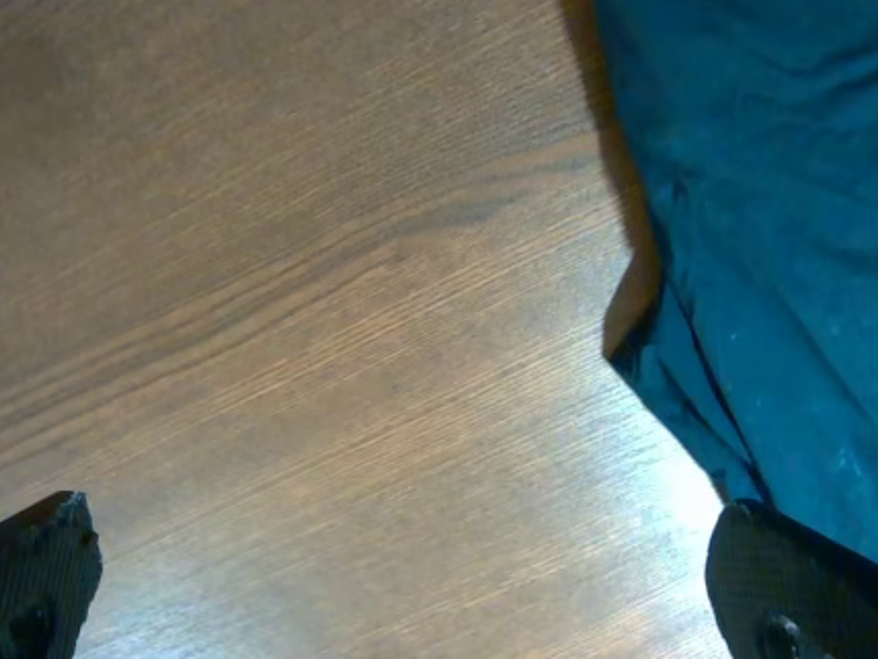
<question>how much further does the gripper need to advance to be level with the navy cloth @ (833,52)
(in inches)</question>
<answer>8.2 inches.</answer>
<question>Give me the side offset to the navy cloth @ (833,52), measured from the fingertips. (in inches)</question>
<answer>6.8 inches right.</answer>
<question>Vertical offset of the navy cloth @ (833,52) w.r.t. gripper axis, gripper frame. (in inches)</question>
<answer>1.8 inches up.</answer>
